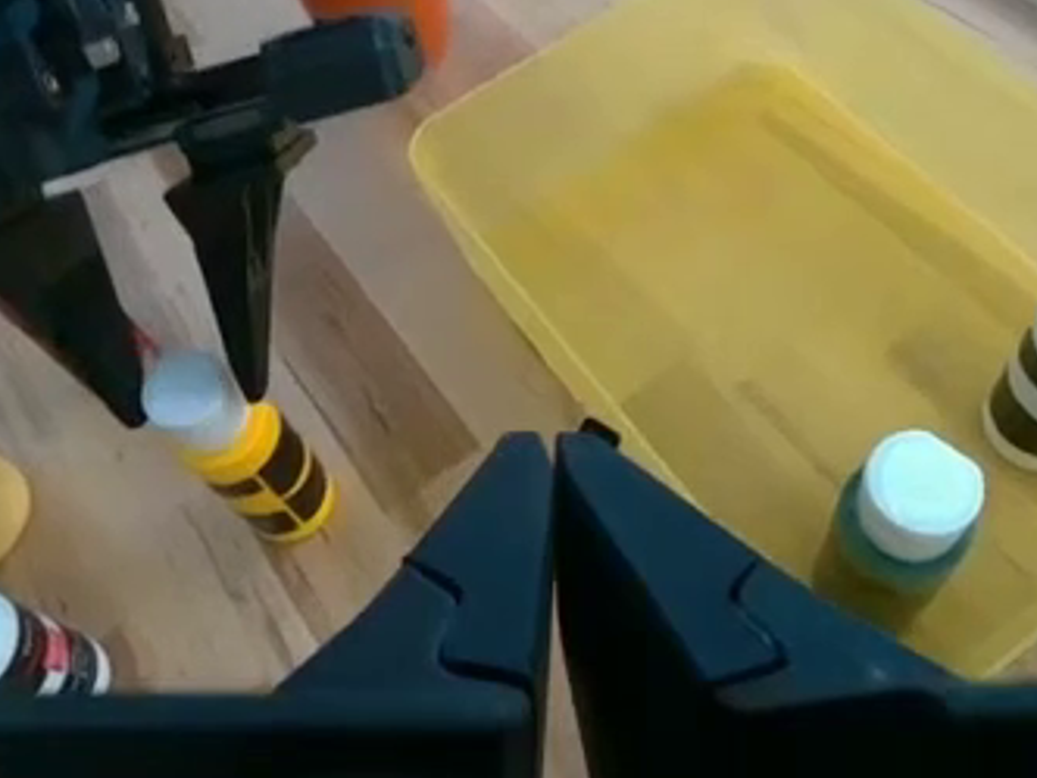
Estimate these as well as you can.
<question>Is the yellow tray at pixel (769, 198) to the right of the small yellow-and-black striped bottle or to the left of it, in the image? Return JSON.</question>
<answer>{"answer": "right"}</answer>
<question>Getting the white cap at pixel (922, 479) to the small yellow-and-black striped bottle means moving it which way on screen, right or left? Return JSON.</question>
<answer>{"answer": "left"}</answer>
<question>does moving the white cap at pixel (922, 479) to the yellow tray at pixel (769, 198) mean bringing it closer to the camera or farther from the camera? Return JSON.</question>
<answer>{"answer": "farther"}</answer>
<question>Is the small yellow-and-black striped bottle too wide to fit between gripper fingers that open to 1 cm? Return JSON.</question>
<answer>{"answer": true}</answer>
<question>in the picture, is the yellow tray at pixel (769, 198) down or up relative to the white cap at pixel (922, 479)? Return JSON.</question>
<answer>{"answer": "up"}</answer>
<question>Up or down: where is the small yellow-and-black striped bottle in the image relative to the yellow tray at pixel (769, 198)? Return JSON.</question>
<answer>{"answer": "down"}</answer>
